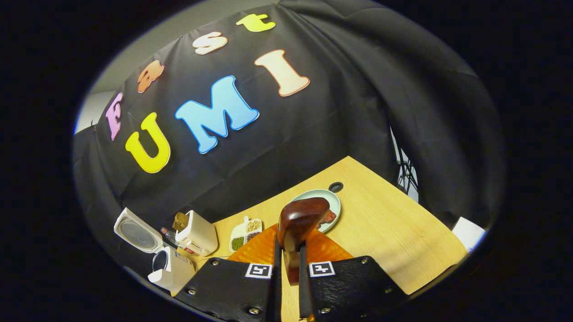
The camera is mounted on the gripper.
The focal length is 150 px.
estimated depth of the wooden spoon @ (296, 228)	8.1 cm.
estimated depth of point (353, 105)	59.4 cm.
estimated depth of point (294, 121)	65.2 cm.
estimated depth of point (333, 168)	59.6 cm.
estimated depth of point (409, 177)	65.2 cm.
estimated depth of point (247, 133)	64.9 cm.
